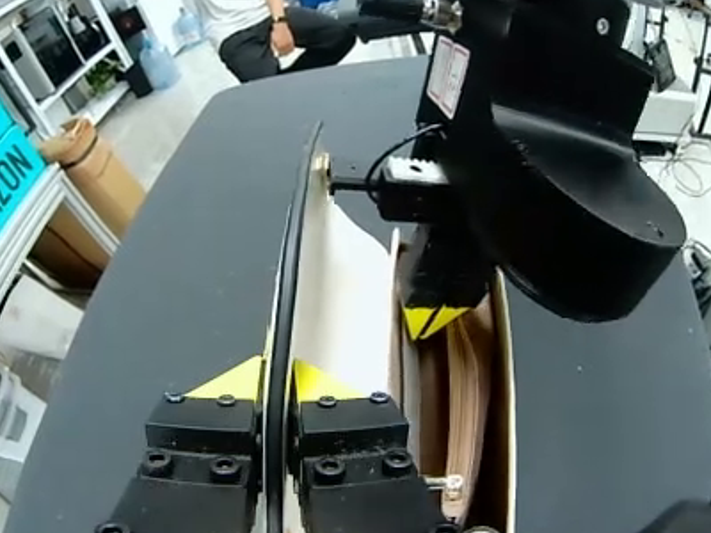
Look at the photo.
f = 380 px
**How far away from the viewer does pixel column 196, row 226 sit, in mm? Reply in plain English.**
Relative to the camera, pixel column 196, row 226 sits at a depth of 435 millimeters.

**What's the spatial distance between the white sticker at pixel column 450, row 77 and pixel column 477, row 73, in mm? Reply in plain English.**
Taking depth into account, the white sticker at pixel column 450, row 77 and pixel column 477, row 73 are 20 millimeters apart.

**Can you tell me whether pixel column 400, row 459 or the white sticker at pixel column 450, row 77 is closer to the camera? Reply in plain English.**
Between the white sticker at pixel column 450, row 77 and pixel column 400, row 459, the nearer to the camera turns out to be pixel column 400, row 459.

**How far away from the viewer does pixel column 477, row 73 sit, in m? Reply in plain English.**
The z-distance from the camera to pixel column 477, row 73 is 0.097 meters.

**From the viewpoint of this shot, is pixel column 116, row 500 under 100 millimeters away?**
No.

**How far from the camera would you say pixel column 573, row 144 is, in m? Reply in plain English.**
Measured from the camera, pixel column 573, row 144 is 0.089 meters away.

